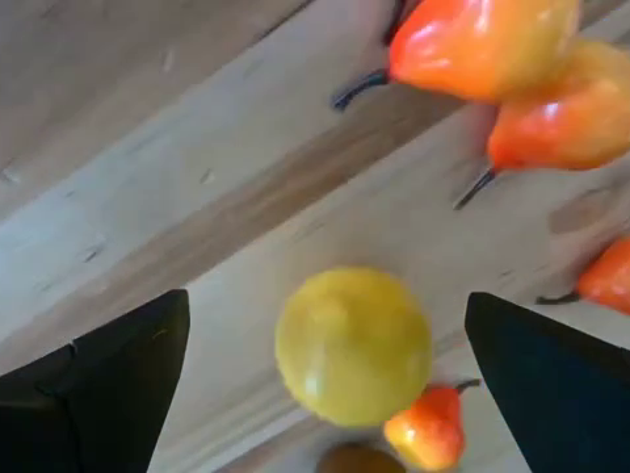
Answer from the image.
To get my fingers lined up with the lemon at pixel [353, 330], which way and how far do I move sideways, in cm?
0.6 right
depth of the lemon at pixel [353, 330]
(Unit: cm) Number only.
10.1
